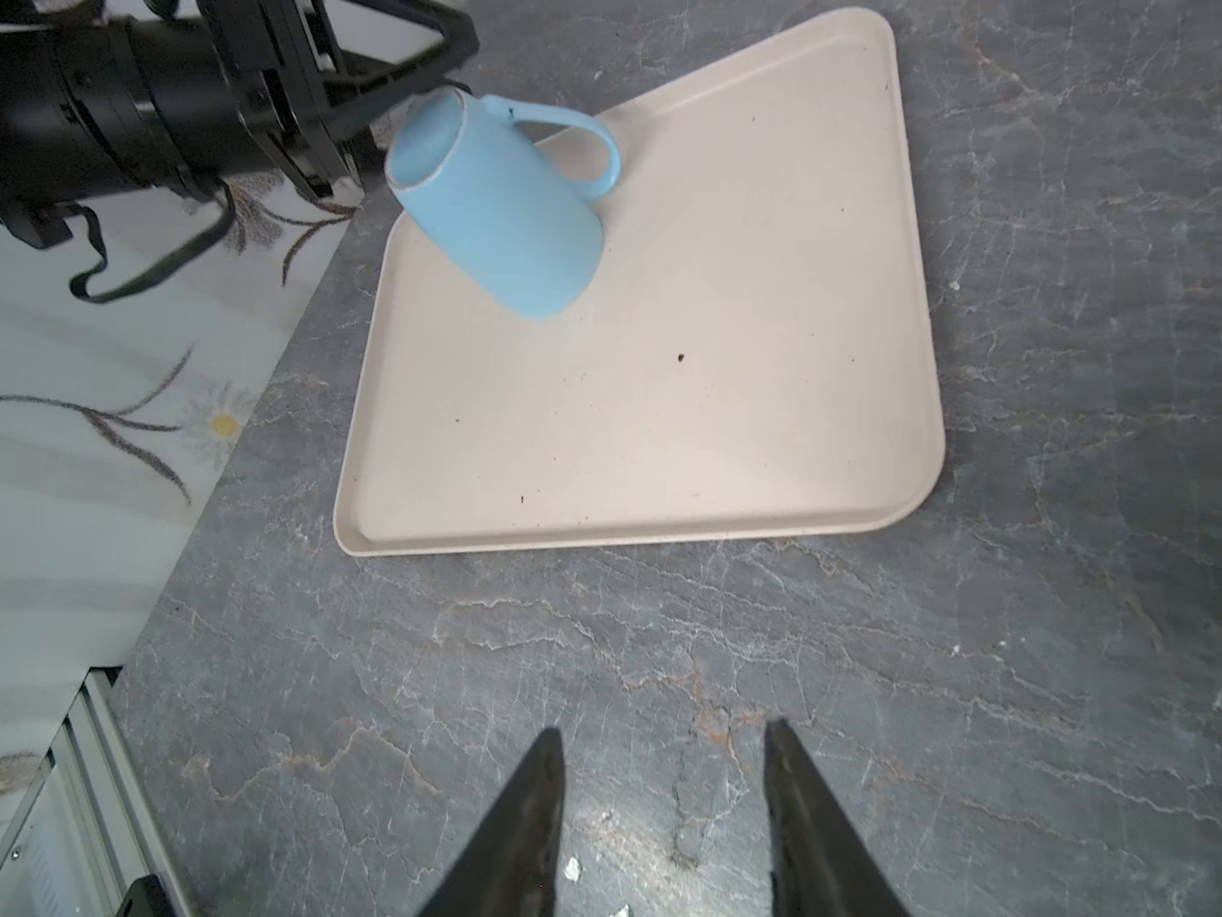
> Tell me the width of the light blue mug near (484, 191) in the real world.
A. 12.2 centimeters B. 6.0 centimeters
A. 12.2 centimeters
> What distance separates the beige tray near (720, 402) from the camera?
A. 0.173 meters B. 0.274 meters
B. 0.274 meters
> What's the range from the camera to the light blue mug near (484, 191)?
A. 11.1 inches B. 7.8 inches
A. 11.1 inches
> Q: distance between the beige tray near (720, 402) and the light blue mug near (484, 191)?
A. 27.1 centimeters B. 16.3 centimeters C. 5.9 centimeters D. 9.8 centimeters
B. 16.3 centimeters
